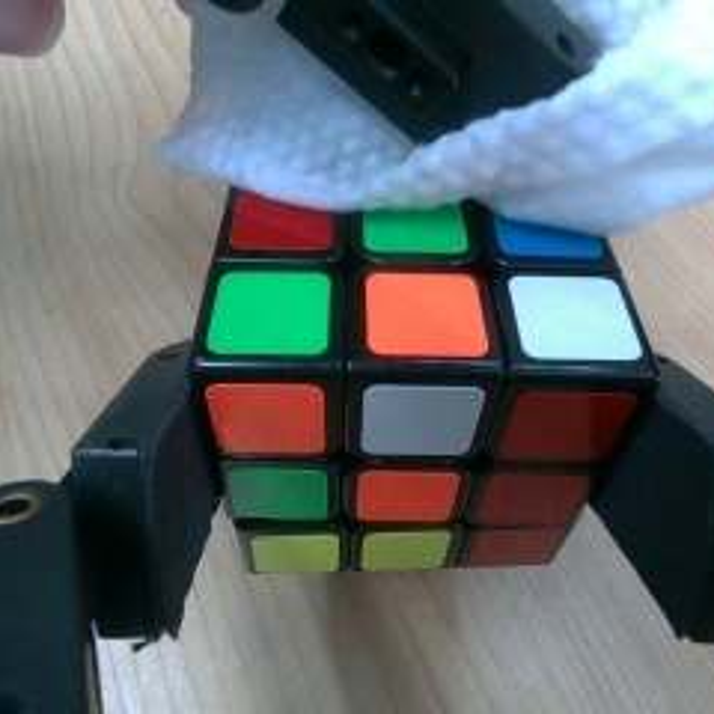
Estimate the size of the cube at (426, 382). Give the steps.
Actual size ≈ 4.9 cm
Edge pixels: (197, 382), (655, 382)
Apparent size = 655 - 197 = 458 px
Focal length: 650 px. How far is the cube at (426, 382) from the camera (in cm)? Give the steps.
Depth = focal length × actual size / apparent size = 650 × 4.9 / 458 = 7.0 cm
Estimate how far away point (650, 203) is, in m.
0.08
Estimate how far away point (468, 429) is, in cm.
7.5
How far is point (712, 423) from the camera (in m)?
0.07
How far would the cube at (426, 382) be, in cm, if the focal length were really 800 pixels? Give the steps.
Depth = focal length × actual size / apparent size = 800 × 4.9 / 458 = 8.6 cm
